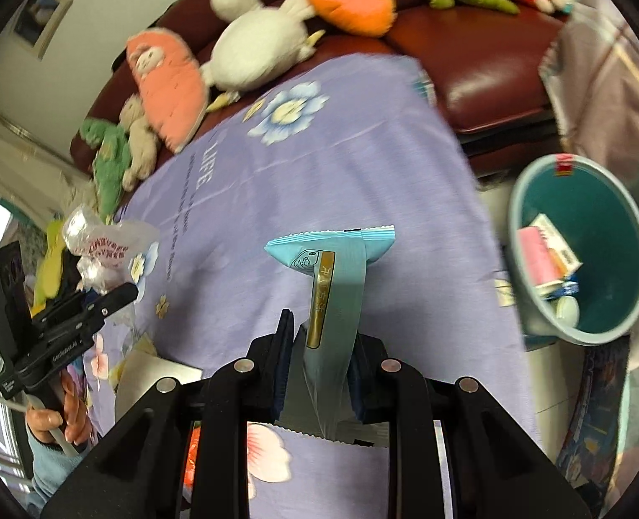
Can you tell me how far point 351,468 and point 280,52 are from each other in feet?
2.303

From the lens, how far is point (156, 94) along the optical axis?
60.9 centimetres

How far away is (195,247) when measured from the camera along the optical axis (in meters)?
0.345

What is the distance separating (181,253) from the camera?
0.358 meters

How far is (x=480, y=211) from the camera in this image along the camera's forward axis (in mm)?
231

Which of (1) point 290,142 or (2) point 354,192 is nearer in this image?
(2) point 354,192

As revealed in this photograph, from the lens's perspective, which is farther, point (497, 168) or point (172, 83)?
point (172, 83)

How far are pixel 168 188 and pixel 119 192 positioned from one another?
591 millimetres

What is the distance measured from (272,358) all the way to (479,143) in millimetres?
567

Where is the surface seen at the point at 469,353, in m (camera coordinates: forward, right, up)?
(0.156, 0.110, -0.069)

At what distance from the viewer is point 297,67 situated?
50.3cm

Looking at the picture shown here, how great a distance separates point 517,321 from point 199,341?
33.2 cm

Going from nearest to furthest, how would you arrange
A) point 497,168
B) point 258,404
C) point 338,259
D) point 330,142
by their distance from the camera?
point 258,404 → point 338,259 → point 330,142 → point 497,168

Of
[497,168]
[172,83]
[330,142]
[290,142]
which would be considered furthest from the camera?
[172,83]

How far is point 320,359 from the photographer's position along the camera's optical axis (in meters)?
0.090

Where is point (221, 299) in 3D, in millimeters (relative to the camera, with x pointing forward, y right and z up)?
(285, -115, -47)

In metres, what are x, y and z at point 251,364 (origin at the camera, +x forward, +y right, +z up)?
(0.078, -0.023, -0.035)

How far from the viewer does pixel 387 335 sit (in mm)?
190

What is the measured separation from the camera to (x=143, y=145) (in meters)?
0.723

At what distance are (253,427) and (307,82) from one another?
490mm

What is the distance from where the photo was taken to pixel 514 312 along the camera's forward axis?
159 millimetres

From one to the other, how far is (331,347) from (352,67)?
0.394 meters

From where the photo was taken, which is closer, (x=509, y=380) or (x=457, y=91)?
(x=509, y=380)
